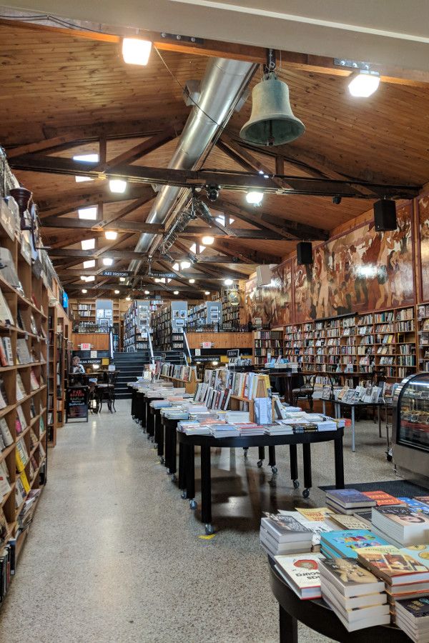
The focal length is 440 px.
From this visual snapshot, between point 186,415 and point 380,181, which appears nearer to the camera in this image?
point 186,415

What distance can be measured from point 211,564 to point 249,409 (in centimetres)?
150

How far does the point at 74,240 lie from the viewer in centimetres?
1441

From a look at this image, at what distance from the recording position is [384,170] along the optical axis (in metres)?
8.55

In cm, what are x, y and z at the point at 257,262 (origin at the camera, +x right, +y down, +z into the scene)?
(158, -220, 1634)

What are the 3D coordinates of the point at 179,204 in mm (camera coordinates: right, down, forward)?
(-792, -2668, 10023)

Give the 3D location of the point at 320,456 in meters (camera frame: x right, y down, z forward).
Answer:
(1.41, 1.80, 5.85)

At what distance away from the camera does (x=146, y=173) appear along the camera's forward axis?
773 centimetres

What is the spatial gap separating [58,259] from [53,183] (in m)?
8.29

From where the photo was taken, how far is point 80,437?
7812 mm

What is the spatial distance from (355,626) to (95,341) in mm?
16863

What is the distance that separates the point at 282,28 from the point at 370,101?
6375 millimetres

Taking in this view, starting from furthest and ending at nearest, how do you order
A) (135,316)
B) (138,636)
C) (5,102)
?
(135,316)
(5,102)
(138,636)

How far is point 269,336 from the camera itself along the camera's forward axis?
1579cm

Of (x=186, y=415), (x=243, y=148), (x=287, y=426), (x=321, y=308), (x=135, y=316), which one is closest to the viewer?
(x=287, y=426)

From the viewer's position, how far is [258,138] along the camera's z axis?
3.84 meters

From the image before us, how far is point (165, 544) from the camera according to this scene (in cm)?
319

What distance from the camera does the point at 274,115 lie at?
3.43m

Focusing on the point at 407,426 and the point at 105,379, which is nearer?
the point at 407,426

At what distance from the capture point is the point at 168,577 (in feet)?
8.84

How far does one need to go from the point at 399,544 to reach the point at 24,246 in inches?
127

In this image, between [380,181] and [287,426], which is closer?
[287,426]

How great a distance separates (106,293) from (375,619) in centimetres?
2834
